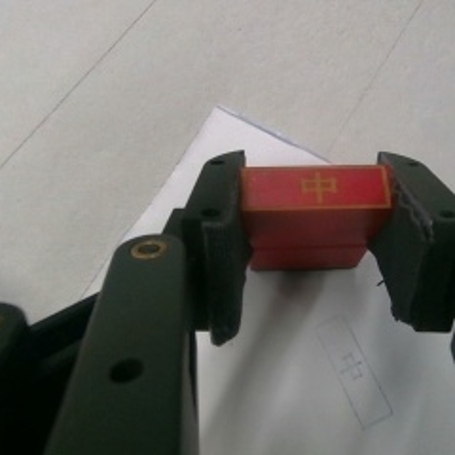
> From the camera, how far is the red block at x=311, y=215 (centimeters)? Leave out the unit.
9.7
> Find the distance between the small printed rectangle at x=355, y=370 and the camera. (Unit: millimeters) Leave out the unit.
115
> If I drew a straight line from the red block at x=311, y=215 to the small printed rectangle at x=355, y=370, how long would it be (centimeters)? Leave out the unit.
4.9
